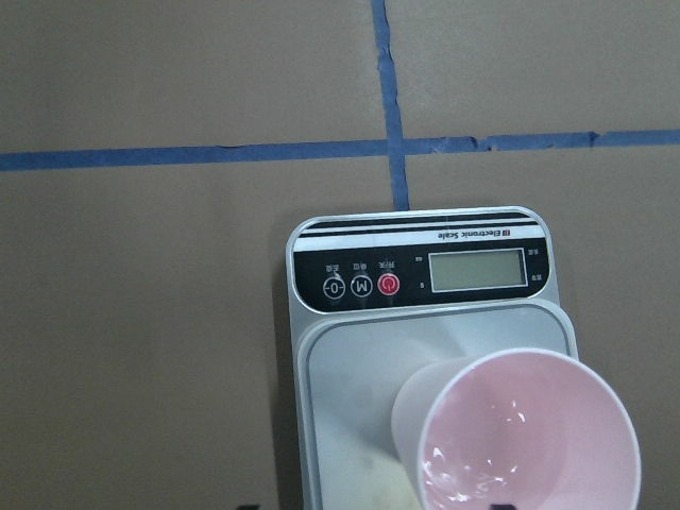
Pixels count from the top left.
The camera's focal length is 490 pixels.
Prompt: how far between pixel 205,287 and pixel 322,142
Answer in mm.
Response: 106

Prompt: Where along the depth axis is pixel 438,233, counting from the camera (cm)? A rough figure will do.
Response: 27

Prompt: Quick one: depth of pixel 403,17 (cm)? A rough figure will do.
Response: 30

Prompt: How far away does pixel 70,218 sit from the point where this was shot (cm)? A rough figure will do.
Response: 27

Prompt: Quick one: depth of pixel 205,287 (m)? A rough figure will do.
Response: 0.27

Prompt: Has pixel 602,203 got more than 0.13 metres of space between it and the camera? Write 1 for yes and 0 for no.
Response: 1

